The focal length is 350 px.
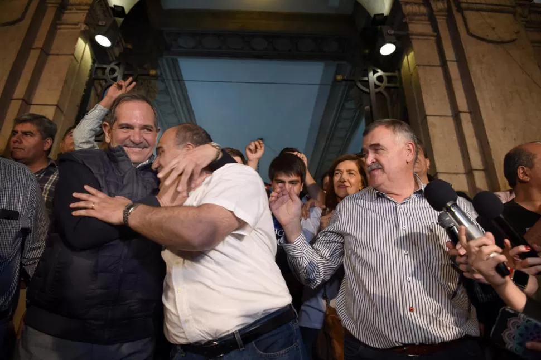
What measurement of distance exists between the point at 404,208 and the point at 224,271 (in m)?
1.02

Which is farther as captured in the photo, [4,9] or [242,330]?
[4,9]

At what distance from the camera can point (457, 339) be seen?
4.86 ft

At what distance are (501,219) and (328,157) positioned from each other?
10.2 meters

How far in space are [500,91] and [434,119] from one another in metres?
0.72

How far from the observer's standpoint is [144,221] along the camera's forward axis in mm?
1165

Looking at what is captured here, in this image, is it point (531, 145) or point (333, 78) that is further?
point (333, 78)

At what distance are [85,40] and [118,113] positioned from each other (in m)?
3.56

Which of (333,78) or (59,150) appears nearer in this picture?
(59,150)

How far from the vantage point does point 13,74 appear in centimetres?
385

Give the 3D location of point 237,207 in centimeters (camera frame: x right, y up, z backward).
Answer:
(-11, -9, -118)

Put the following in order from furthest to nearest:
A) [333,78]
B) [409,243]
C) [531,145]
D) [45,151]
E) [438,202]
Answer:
[333,78]
[45,151]
[531,145]
[409,243]
[438,202]

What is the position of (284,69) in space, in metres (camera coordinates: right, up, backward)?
(0.33, 2.70, -8.55)

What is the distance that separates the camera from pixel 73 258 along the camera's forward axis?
4.41ft

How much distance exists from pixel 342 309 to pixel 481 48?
3686 millimetres

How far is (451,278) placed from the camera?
5.17 ft

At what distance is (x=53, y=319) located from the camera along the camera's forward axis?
1.34 meters

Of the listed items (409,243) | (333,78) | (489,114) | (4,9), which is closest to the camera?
(409,243)

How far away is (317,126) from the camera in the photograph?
10578 millimetres

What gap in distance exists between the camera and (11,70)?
3820mm

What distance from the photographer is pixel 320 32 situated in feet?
22.4

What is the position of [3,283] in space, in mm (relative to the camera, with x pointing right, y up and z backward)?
(-1195, -466, -1563)

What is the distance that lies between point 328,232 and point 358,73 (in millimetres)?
3398
